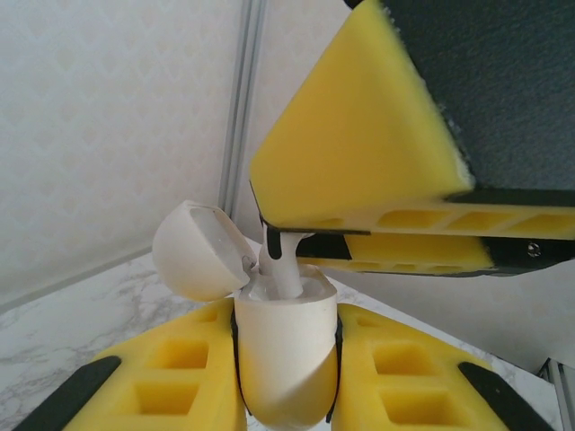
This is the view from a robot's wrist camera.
Given the surface at (394, 305) and the lid near (199, 250), return the one farther from the camera. the surface at (394, 305)
Given the surface at (235, 166) and the surface at (397, 277), return the one farther from the camera. the surface at (235, 166)
Given the surface at (197, 315) and the surface at (140, 288), return the one farther from the camera. the surface at (140, 288)
